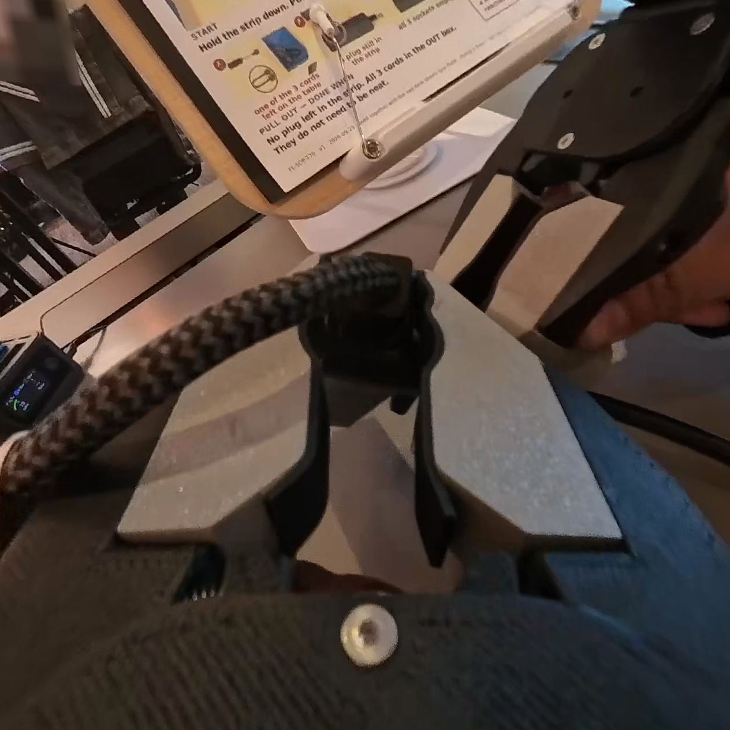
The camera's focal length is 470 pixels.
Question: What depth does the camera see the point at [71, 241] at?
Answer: 2.741 m.

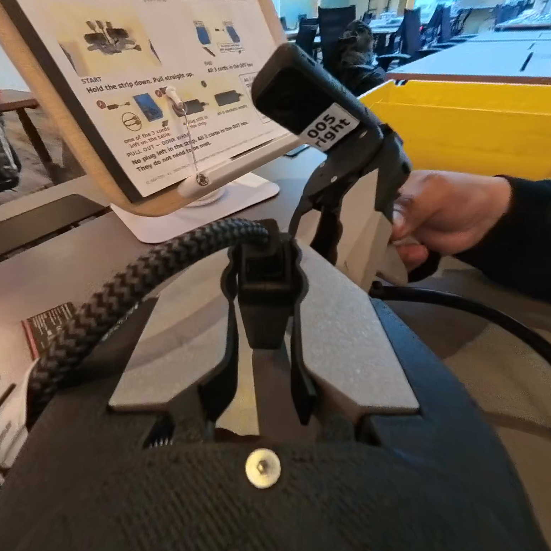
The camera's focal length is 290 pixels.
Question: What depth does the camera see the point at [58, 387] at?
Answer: 0.066 m.

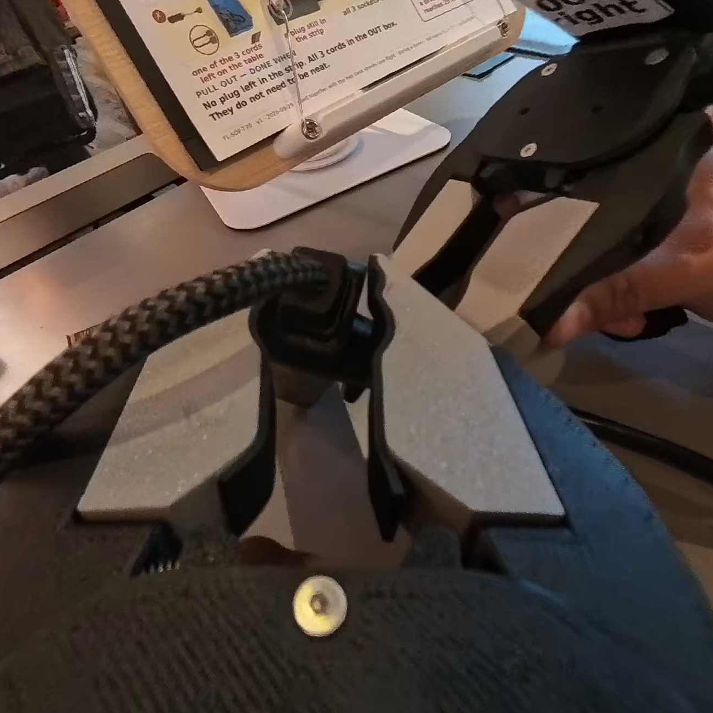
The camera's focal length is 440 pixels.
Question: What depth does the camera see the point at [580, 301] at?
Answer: 0.153 m.

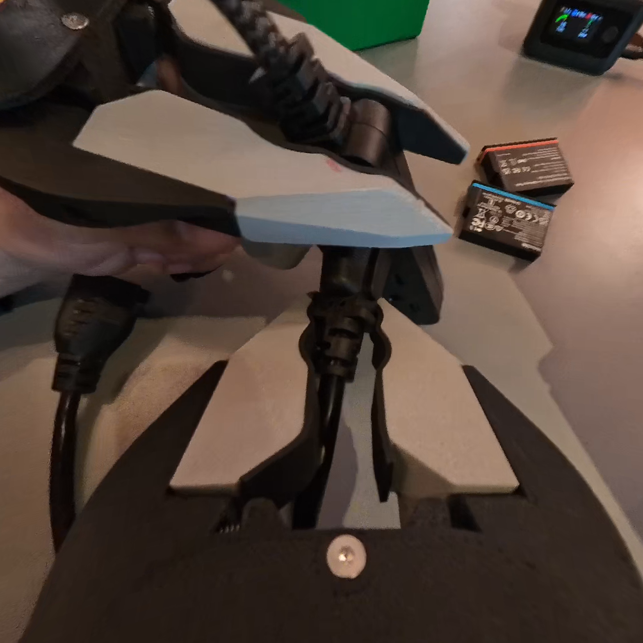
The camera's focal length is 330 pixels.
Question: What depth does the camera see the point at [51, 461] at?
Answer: 0.169 m.

